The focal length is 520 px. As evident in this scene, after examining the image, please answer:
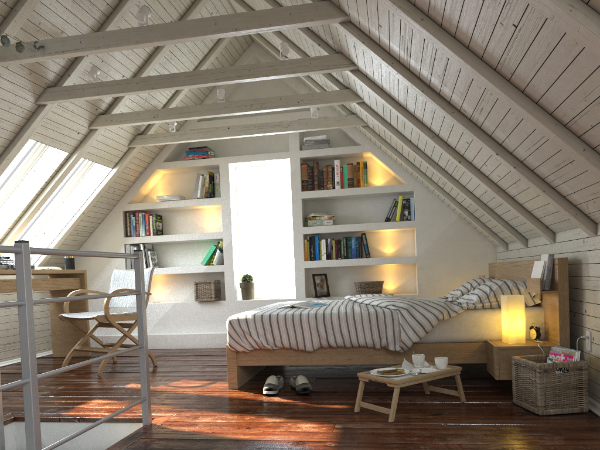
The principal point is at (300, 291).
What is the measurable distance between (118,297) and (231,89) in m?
2.33

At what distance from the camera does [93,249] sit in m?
5.25

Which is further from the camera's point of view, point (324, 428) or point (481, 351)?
point (481, 351)

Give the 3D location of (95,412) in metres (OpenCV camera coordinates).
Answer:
(-1.07, 0.63, 2.71)

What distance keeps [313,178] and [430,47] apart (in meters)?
2.84

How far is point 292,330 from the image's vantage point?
300 centimetres

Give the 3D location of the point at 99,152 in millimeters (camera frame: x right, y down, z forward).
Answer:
(-1681, -1167, 4316)

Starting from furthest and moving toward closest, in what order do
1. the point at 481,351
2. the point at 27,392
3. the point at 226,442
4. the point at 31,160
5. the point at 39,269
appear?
the point at 39,269, the point at 31,160, the point at 481,351, the point at 226,442, the point at 27,392

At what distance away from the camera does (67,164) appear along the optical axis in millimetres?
4072

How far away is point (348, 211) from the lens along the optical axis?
4.97 metres

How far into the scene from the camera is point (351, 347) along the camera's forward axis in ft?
9.76

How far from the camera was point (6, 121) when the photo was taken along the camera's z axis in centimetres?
332

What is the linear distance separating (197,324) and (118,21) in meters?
2.71

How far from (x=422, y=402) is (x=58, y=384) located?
2421 millimetres

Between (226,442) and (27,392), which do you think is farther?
(226,442)

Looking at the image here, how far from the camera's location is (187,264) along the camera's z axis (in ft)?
17.3

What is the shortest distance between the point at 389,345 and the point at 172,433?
1.27 m

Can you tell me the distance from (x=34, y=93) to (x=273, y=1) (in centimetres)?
164

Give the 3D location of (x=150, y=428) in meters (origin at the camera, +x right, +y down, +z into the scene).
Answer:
(-0.69, 0.63, 2.38)

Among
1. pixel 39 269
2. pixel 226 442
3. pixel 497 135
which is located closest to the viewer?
pixel 226 442

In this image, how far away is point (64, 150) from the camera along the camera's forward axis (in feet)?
13.0

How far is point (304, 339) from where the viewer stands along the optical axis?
9.80 feet

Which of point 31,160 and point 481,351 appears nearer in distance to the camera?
point 481,351
